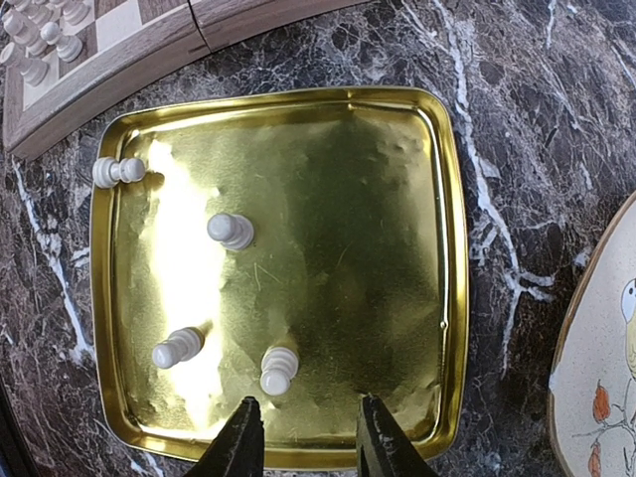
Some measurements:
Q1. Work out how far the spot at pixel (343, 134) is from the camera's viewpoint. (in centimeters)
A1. Roughly 15.4 cm

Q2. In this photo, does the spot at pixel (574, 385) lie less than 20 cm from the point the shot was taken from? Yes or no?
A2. Yes

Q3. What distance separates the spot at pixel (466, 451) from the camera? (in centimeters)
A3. Roughly 14.0 cm

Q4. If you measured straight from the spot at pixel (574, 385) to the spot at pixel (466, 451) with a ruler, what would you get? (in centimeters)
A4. Roughly 6.6 cm

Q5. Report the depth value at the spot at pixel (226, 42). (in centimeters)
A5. Roughly 16.1 cm

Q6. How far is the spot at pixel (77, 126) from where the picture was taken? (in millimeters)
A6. Roughly 167 mm

